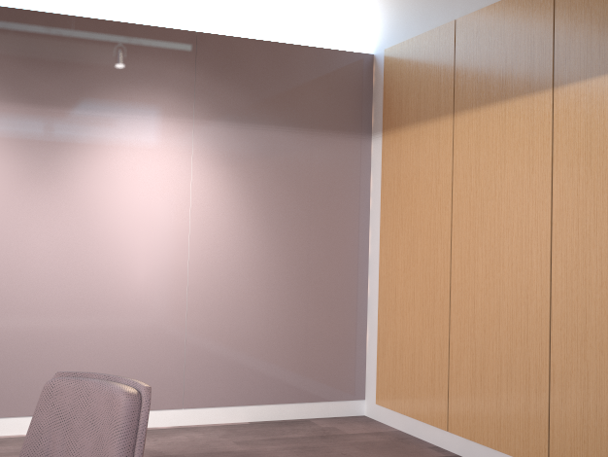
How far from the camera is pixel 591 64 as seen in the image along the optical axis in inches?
189

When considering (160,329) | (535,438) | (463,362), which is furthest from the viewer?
(160,329)

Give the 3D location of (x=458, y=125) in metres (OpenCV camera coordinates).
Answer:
(1.09, -0.72, 6.03)

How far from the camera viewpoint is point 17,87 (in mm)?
6174

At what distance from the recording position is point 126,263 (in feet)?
21.2

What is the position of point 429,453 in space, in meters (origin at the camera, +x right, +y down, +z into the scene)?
(0.86, 1.54, 5.95)

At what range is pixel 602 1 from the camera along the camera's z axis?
15.5 feet

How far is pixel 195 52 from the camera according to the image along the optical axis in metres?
6.69

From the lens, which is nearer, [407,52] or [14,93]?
[14,93]

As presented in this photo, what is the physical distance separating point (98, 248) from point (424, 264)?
2.42m

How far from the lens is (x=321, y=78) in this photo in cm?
710

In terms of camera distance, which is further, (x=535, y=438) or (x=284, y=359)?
(x=284, y=359)

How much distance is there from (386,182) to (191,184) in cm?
157

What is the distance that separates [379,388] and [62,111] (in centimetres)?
327

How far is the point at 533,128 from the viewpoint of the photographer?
526cm

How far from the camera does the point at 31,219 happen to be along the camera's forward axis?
244 inches

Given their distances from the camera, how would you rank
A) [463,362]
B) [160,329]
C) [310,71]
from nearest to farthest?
[463,362] < [160,329] < [310,71]

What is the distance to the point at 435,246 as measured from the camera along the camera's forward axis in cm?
627

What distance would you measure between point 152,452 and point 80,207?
1.85m

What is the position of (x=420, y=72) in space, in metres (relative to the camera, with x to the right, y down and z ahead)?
(0.89, -1.20, 6.55)

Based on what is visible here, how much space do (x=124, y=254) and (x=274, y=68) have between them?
191cm

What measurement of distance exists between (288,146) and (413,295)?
157 centimetres

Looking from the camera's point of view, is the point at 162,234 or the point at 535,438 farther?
the point at 162,234
